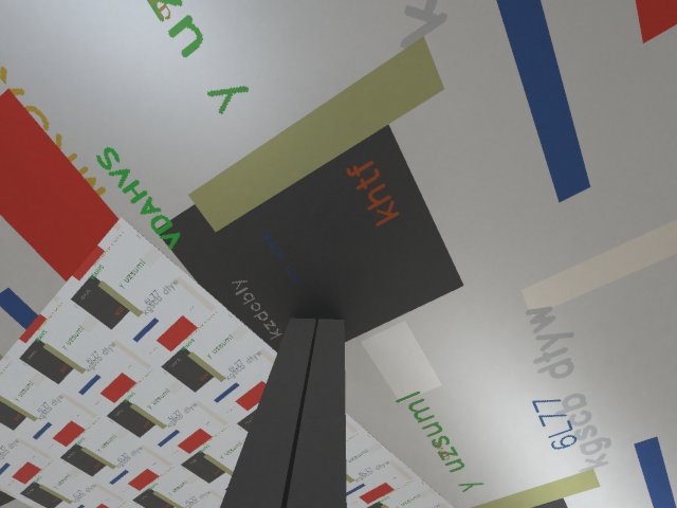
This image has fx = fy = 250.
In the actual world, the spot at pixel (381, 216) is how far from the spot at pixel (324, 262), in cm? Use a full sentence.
Going straight from the spot at pixel (381, 216) to the spot at pixel (324, 262) covers 3.1 centimetres.
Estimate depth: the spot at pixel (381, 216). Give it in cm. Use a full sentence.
From the lens, the spot at pixel (381, 216) is about 10.0 centimetres away.
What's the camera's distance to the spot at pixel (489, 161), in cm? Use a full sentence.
In this image, the depth of the spot at pixel (489, 161) is roughly 9.3 centimetres.
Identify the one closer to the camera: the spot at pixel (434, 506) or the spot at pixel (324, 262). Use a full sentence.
Of the spot at pixel (324, 262) and the spot at pixel (434, 506), the one nearer the lens is the spot at pixel (324, 262).
